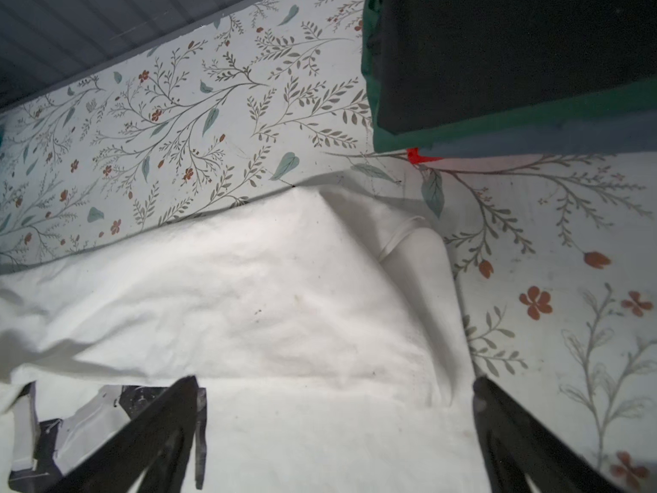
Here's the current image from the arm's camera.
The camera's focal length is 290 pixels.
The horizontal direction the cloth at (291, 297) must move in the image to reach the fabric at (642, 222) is right.
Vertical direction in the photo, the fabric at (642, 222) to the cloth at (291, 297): down.
